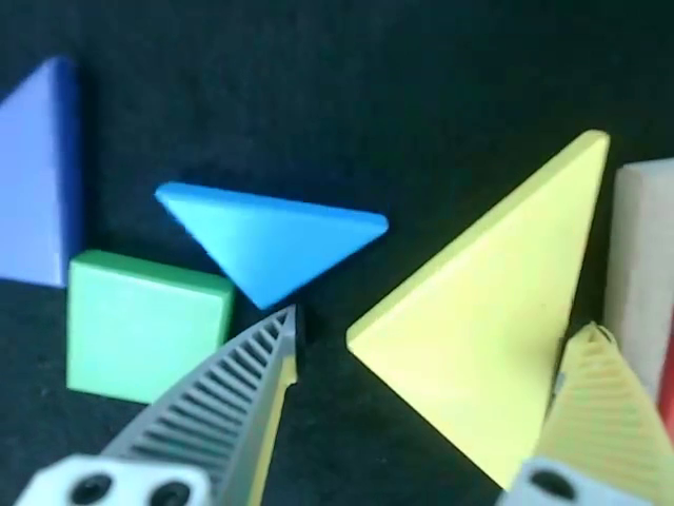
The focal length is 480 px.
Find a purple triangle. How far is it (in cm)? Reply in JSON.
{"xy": [43, 178], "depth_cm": 9.3}
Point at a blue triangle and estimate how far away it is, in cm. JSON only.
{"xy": [269, 237], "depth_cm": 9.7}
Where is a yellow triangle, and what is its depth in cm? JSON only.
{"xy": [495, 337], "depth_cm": 10.4}
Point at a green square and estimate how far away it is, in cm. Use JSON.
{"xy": [142, 323], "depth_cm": 10.3}
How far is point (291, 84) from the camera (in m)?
0.092
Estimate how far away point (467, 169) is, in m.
0.098
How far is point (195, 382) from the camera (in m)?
0.091
